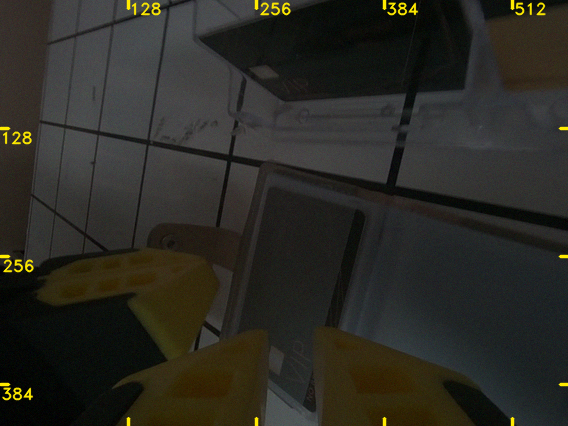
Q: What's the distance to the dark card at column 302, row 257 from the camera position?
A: 152 mm
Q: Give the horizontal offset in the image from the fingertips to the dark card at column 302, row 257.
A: right: 6 mm
